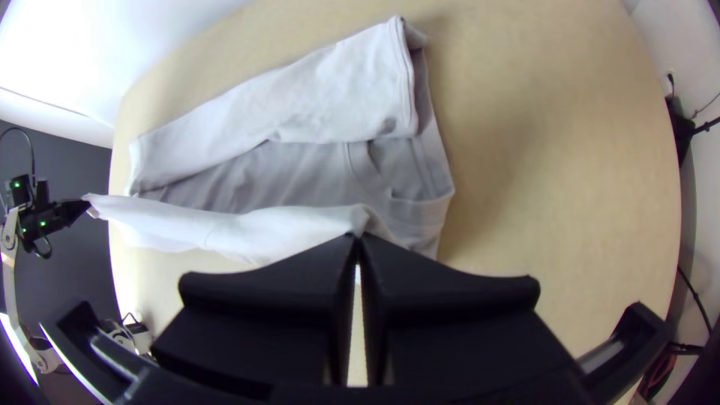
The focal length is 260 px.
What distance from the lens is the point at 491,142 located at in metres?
0.203

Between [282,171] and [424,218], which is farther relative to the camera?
[282,171]

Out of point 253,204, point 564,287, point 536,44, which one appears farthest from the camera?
point 253,204

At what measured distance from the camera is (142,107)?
0.452 metres

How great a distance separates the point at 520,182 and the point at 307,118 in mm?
208

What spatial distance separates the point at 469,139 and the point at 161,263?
514 mm

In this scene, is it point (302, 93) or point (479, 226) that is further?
point (302, 93)

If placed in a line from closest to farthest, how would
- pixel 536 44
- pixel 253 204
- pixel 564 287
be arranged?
1. pixel 564 287
2. pixel 536 44
3. pixel 253 204

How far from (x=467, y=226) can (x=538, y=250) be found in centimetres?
7.1

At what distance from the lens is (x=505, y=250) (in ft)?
0.613

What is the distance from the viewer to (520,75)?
0.653 ft

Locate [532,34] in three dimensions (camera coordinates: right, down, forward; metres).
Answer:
(0.183, -0.144, 0.196)

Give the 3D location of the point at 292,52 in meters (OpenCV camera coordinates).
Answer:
(-0.084, -0.150, 0.293)

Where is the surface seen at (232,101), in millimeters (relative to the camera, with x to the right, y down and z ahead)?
(-154, -85, 279)

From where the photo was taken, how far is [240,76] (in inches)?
12.59

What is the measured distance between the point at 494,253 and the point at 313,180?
18.2 cm

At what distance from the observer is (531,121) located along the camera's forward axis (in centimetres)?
19.2

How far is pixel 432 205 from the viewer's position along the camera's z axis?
20.6 cm

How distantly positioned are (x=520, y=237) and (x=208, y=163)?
35.7cm

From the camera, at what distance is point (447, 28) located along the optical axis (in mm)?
229

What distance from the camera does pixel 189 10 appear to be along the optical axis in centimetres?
35.1

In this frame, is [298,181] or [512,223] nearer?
[512,223]

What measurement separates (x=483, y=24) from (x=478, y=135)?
12.7 cm
